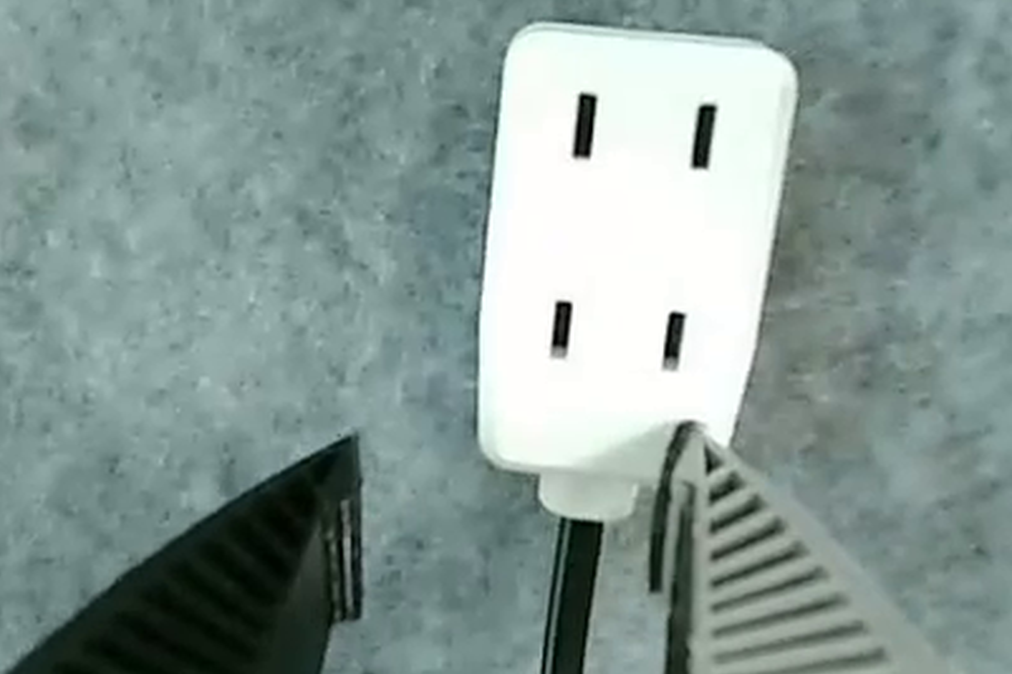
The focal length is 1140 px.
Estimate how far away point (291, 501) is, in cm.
11.7
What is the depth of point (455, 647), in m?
0.166
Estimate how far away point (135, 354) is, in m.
0.161
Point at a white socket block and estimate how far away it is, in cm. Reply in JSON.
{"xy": [637, 253], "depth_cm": 11.9}
